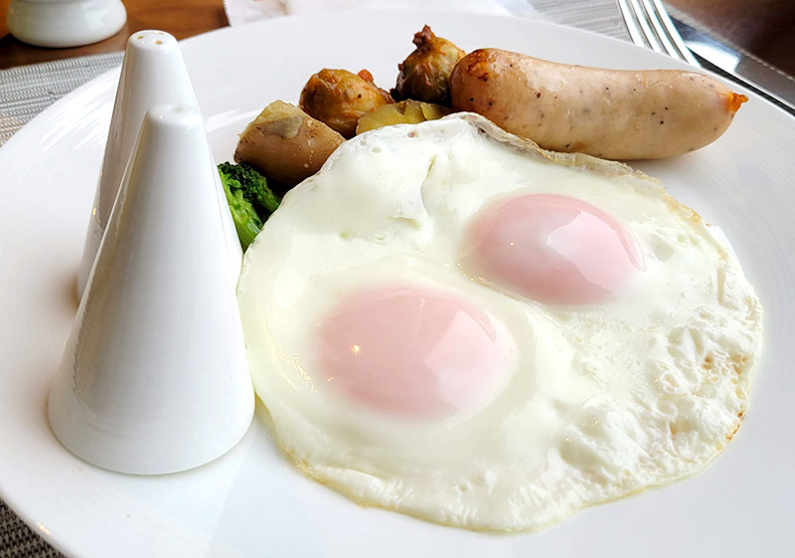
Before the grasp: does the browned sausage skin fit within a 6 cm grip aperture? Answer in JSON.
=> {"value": true}
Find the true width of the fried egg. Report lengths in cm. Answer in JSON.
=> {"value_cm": 13.5}
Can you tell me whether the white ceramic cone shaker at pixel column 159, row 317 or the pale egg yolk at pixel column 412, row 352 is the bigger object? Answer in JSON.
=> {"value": "white ceramic cone shaker"}
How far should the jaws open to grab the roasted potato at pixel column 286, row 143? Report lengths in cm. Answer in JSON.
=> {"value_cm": 3.1}
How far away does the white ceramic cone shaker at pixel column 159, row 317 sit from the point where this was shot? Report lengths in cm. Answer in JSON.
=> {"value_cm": 25.3}
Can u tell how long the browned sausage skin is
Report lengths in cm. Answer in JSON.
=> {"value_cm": 8.8}
